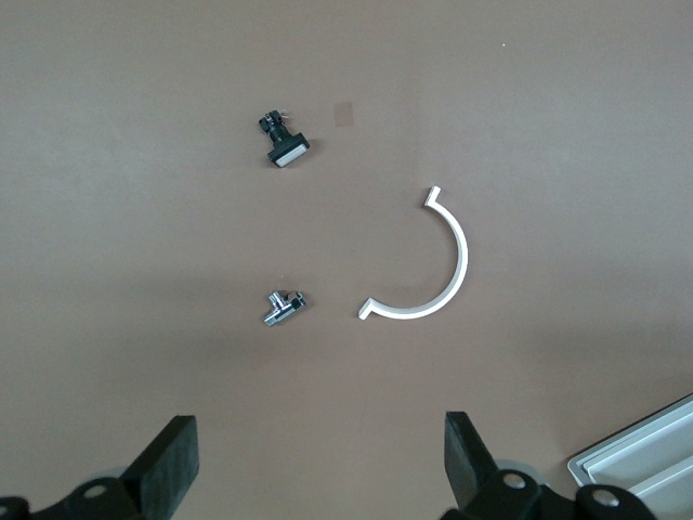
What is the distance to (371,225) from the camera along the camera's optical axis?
21.64 inches

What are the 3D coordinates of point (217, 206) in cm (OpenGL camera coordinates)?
(-17.5, 7.7, -55.1)

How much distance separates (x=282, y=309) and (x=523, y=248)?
1.071 ft

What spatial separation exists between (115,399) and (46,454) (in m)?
0.14

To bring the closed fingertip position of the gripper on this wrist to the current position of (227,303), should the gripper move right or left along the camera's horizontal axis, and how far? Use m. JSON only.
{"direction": "left", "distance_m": 0.155}

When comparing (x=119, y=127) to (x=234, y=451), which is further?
(x=234, y=451)

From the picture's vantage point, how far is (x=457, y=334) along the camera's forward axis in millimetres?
568

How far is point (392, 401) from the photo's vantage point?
1.917 feet

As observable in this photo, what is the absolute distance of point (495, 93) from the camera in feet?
1.71

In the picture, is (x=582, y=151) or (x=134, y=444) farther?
(x=134, y=444)

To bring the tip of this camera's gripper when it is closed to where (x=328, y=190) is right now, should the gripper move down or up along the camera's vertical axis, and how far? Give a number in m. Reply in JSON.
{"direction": "up", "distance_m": 0.159}

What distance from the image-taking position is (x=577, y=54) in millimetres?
513

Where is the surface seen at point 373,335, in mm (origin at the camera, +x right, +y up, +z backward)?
(31, -96, -571)

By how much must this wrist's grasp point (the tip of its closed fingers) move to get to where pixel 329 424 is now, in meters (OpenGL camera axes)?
(-0.018, -0.163, -0.427)

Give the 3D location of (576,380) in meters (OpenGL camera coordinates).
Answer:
(0.312, -0.160, -0.573)

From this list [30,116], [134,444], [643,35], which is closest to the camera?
[643,35]

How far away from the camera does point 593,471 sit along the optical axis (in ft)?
1.85

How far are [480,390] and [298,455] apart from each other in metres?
0.27

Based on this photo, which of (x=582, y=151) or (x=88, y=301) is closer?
(x=582, y=151)

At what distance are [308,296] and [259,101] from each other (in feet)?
0.85

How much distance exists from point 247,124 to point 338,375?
355 mm

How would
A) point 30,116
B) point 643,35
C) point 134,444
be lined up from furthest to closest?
point 134,444 > point 30,116 > point 643,35

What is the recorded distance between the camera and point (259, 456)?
601 mm

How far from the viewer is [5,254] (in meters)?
0.57

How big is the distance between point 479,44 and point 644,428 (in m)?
0.55

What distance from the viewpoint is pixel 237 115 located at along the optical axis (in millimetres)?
534

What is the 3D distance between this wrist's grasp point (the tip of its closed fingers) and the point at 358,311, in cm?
40.0
